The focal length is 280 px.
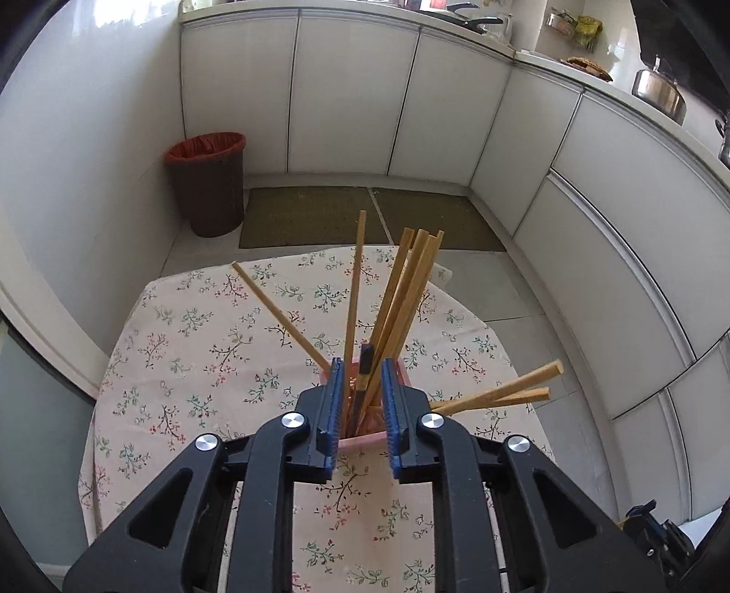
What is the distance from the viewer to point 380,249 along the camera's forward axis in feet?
1.552

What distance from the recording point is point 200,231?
2.644 feet

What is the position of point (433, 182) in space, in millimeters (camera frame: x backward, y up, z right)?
(-1160, 519, 305)

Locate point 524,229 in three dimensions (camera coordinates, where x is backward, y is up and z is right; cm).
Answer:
(-87.7, 25.1, 57.2)

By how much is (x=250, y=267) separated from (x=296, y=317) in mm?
118

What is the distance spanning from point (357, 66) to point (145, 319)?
936mm

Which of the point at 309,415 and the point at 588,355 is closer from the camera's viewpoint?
the point at 309,415

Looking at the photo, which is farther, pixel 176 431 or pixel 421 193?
pixel 421 193

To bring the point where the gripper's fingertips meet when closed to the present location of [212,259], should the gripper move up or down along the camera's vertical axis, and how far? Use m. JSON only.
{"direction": "up", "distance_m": 0.155}

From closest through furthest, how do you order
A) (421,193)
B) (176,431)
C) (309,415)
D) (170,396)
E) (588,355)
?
1. (309,415)
2. (176,431)
3. (170,396)
4. (588,355)
5. (421,193)

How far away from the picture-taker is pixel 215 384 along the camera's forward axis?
300 millimetres

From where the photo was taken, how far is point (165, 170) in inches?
26.01

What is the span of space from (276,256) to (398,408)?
2.616 feet

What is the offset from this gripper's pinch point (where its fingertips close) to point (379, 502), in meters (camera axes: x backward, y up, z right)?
(-0.115, -0.185, 0.016)

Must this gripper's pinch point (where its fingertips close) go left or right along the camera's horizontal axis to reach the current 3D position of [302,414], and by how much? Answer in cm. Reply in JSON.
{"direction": "left", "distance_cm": 1.9}

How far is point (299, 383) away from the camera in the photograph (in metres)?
0.324

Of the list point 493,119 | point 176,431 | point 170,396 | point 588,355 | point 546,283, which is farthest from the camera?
point 493,119

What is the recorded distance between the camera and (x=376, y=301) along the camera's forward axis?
1.362ft

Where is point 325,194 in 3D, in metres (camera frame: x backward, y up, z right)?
(-1.066, 0.417, -0.157)

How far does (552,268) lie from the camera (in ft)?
2.519

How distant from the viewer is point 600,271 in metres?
0.577

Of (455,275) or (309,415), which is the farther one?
(455,275)

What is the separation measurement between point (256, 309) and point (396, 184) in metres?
0.973

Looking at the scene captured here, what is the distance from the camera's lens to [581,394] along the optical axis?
25.72 inches

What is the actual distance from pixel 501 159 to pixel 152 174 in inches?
48.22

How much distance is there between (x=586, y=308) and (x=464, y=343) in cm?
55.3

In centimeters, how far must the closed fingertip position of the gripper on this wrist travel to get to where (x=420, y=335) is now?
28.0
